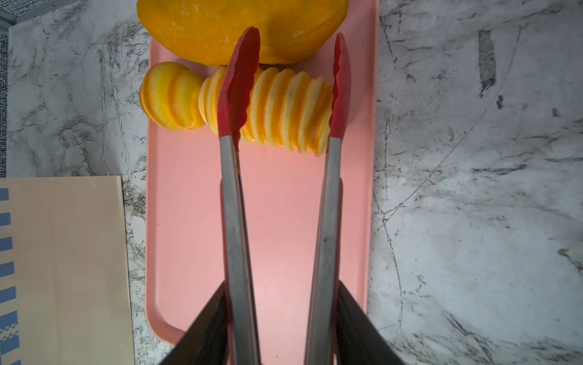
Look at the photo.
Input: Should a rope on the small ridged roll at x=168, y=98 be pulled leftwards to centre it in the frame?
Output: no
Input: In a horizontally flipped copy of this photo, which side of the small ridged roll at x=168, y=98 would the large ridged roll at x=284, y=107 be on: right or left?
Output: left
